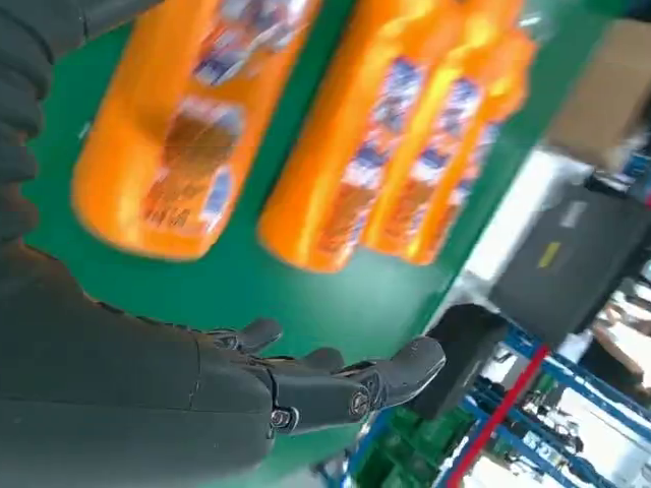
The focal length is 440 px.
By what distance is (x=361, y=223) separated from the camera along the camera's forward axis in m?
0.38

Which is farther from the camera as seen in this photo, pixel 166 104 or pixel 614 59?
pixel 614 59

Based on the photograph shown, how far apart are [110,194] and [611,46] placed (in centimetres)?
82.0

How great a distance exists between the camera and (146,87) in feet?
0.72

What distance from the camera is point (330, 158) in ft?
1.09

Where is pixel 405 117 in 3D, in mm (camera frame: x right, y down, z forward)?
(64, -102, 353)

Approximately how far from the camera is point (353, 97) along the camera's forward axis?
0.32 meters

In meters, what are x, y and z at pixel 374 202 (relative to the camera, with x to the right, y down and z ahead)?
(0.046, -0.038, 0.410)

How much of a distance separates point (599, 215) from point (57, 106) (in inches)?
40.32

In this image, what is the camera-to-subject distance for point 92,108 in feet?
0.77

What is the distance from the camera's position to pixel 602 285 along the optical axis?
88.8cm

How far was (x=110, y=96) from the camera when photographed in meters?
0.23

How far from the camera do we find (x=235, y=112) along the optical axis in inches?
9.38

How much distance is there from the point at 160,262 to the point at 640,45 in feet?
2.60

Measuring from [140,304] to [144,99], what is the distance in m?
0.16

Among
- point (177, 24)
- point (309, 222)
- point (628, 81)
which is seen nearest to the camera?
point (177, 24)

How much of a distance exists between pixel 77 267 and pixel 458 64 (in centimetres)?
33.8

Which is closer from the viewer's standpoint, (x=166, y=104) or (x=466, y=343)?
(x=166, y=104)

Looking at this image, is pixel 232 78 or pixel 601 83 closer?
pixel 232 78

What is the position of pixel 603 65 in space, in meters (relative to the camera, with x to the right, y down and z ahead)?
(0.464, -0.298, 0.719)

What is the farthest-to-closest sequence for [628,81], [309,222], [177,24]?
1. [628,81]
2. [309,222]
3. [177,24]

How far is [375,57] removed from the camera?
31.4 cm

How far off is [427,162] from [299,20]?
198 mm
